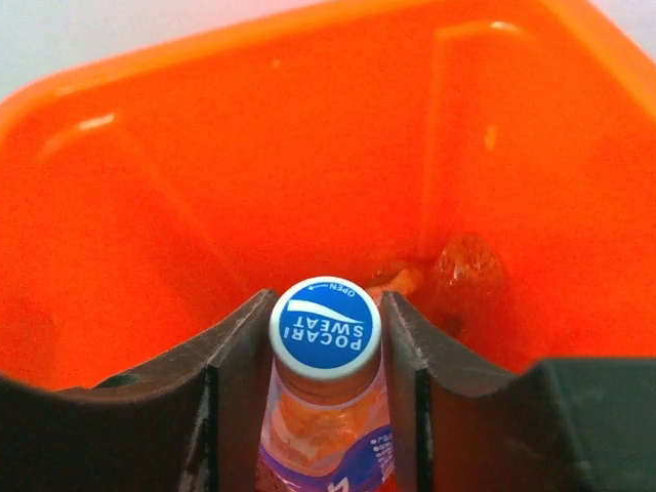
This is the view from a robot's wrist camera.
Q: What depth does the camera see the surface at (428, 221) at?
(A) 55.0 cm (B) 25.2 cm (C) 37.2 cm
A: (C)
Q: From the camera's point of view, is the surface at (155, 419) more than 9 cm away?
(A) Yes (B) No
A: (B)
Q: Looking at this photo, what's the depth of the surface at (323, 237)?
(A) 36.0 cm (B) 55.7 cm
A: (A)
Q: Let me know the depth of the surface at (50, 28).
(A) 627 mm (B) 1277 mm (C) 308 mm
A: (C)
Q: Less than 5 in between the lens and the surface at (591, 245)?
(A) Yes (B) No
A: (B)
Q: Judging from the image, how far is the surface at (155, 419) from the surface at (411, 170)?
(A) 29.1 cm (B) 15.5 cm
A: (A)
